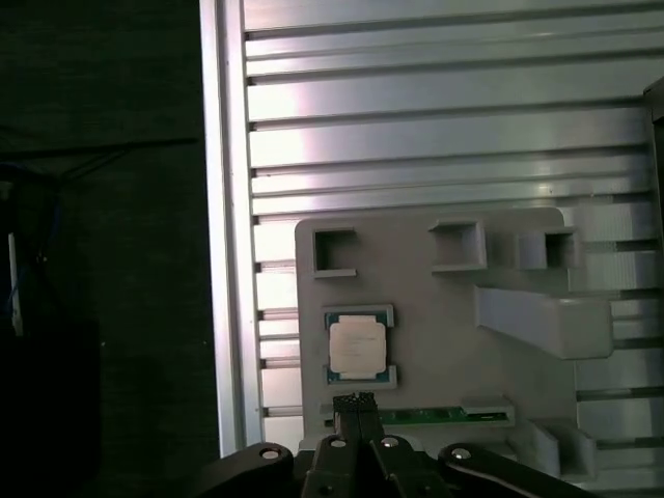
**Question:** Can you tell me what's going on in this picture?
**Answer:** A dark robotic gripper reaches over a grey fixture plate that holds a computer processor and a green circuit board stick, all resting on a slotted metal table.

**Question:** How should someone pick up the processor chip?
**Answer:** Hold it gently by its edges and avoid touching the contacts underneath.

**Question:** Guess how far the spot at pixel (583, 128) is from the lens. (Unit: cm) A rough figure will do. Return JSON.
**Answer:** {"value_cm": 34}

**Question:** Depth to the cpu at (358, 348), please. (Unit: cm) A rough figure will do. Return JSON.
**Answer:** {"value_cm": 32}

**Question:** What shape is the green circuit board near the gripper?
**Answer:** It is a long, thin strip.

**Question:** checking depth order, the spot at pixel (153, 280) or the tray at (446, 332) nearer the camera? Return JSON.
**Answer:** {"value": "tray at (446, 332)"}

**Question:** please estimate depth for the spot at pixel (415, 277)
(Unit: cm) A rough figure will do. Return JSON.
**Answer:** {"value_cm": 33}

